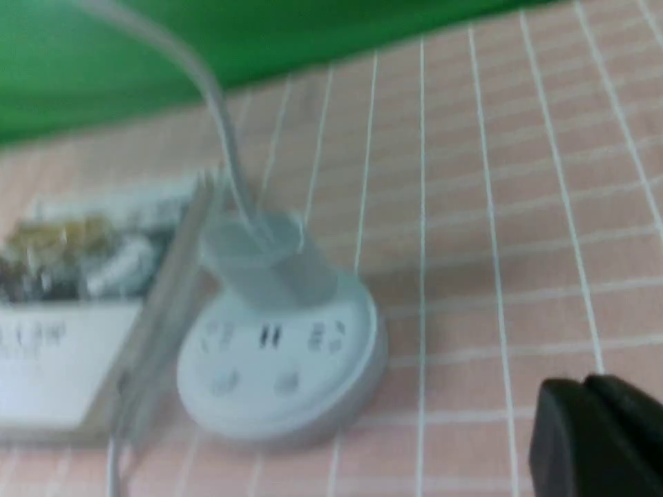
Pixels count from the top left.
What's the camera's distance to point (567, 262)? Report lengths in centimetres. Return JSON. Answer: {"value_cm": 37.4}
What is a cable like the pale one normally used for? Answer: A cable is normally used to carry electrical power or signals.
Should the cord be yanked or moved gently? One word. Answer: Gently
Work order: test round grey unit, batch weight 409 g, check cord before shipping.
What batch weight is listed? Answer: The listed batch weight is 409 g.
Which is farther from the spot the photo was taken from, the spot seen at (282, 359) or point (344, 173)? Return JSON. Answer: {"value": "point (344, 173)"}
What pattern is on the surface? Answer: It has a grid of pale lines on a pinkish-brown background.
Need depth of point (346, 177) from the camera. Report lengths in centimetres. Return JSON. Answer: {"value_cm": 51.0}
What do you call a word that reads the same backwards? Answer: A palindrome
